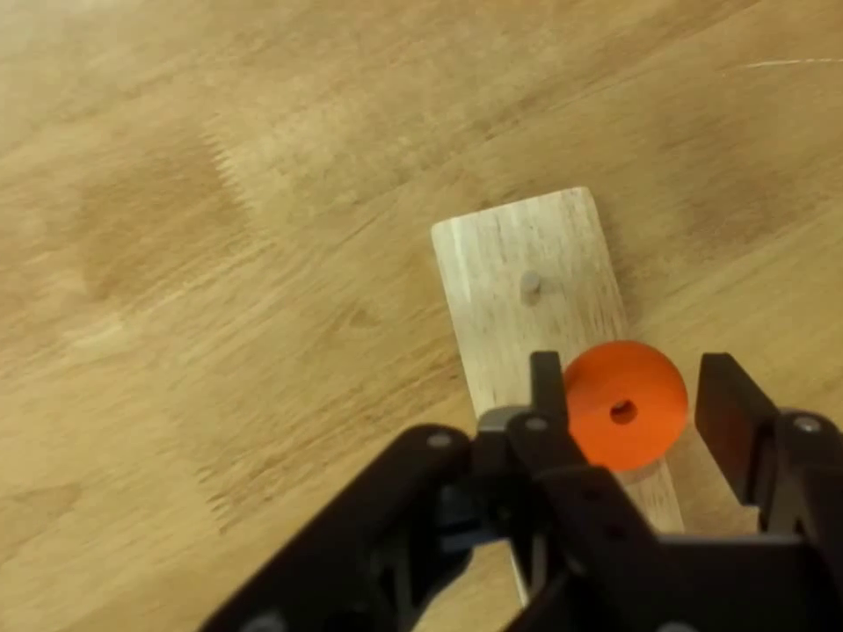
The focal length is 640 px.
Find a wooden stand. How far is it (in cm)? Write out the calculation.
Location: (511, 255)
Edge pixels: (452, 320), (614, 277)
Apparent size = √((614 − 452)² + (320 − 277)²) = 168 px
Actual size ≈ 5.4 cm
Distance from the camera = focal length × actual size / apparent size = 640 × 5.4 / 168 = 20.6 cm
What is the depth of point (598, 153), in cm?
22.3
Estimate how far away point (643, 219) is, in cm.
22.0
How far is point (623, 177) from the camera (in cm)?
22.2
